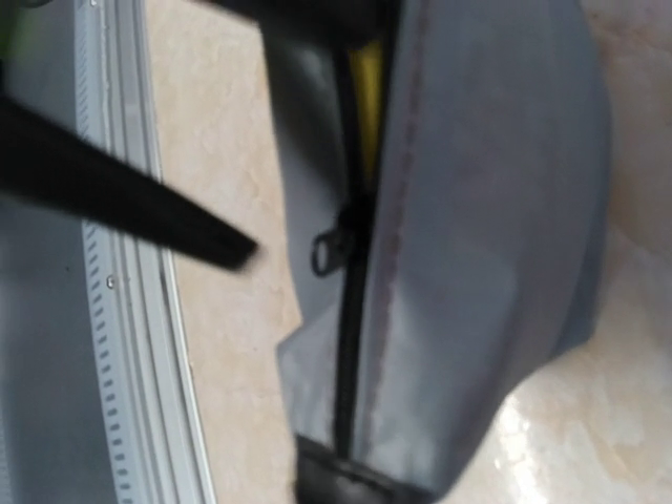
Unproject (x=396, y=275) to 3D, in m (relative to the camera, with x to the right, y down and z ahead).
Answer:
(0.010, 0.003, 0.078)

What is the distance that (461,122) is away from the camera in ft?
0.247

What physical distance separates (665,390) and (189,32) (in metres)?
0.329

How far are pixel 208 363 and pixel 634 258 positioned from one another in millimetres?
224

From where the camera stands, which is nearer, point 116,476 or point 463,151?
point 463,151

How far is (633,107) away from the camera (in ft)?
0.493

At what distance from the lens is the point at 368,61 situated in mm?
81

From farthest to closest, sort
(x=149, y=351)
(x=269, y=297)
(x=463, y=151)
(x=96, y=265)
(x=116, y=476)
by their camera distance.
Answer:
(x=96, y=265)
(x=116, y=476)
(x=149, y=351)
(x=269, y=297)
(x=463, y=151)

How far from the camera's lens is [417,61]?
73 mm

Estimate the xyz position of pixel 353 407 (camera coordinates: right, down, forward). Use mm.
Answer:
(4, 24, 82)

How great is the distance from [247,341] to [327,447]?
0.188 m

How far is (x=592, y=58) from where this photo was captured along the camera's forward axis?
158 mm

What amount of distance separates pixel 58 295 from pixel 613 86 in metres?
0.463

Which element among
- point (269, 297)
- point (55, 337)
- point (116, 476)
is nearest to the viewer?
point (269, 297)

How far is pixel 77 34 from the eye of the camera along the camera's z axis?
1.582 feet

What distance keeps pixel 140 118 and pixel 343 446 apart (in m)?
0.344

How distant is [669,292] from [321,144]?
0.386ft

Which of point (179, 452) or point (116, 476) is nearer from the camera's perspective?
point (179, 452)

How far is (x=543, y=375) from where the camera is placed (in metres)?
0.166

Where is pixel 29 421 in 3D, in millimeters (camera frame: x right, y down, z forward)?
(-319, 179, 509)

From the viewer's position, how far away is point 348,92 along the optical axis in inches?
3.27

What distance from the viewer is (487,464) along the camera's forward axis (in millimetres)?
177

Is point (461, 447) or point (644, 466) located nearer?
point (461, 447)
